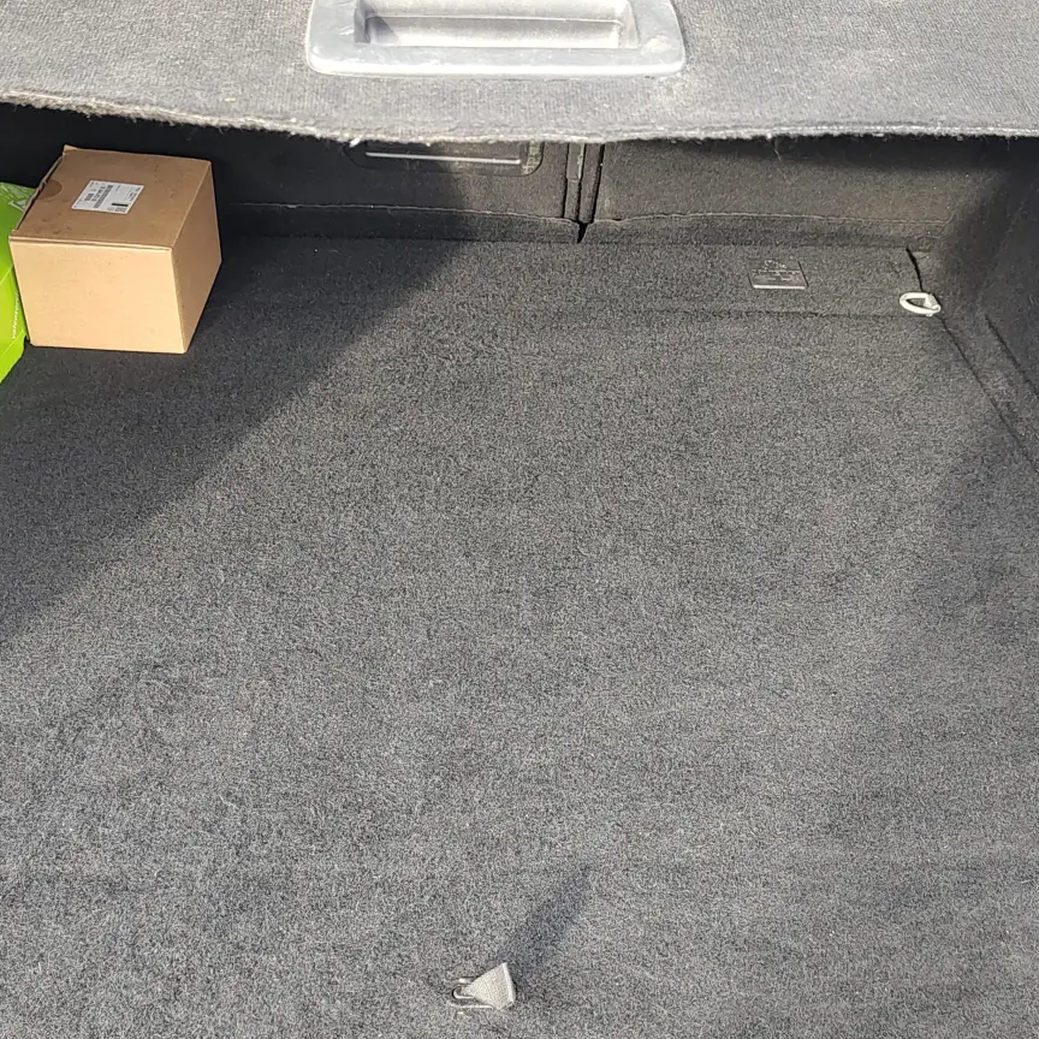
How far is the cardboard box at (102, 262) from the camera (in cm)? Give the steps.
Edges: (10, 249), (220, 249)
Physical span: about 21.9 cm
Span in the image = 220 - 10 = 210 px
Focal length: about 1290 px
Depth = focal length * physical span / span in the image = 1290 * 21.9 / 210 = 134.5 cm
